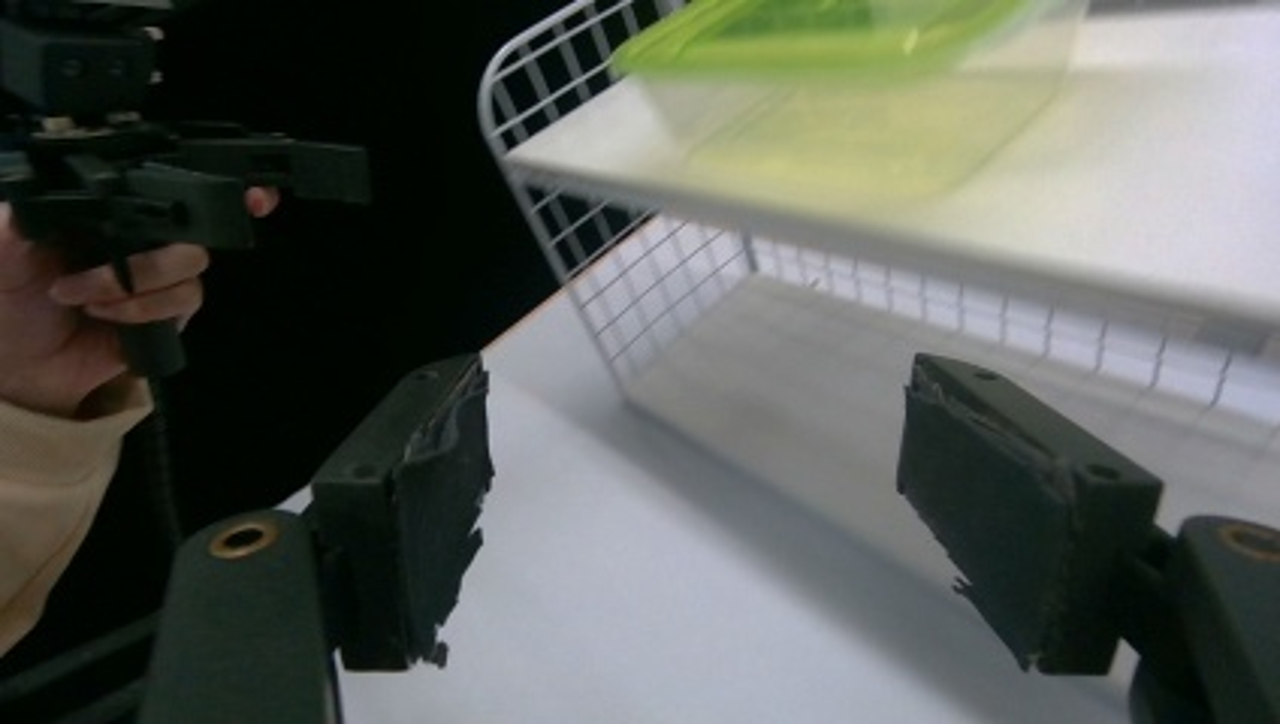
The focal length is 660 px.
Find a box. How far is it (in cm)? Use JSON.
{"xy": [846, 82], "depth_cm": 17.9}
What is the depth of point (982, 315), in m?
0.432
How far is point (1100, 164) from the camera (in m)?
0.175
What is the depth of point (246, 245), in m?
0.223
